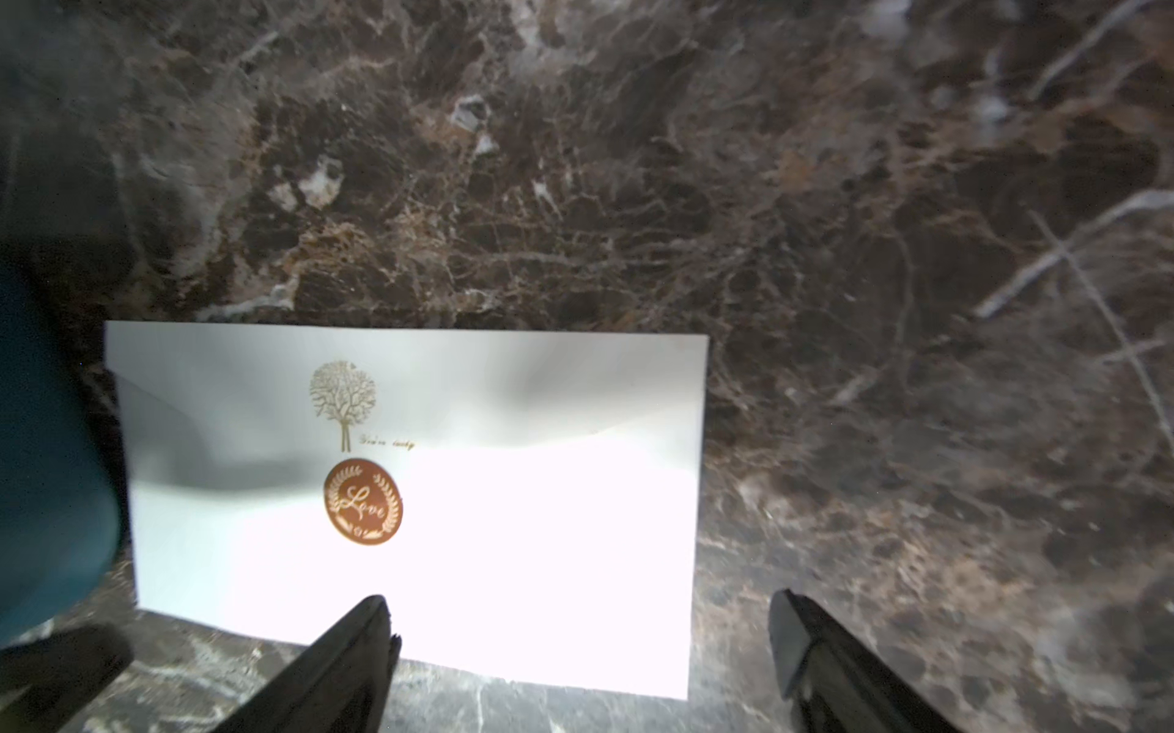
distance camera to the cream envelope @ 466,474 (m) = 0.138
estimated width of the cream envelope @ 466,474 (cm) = 10.3
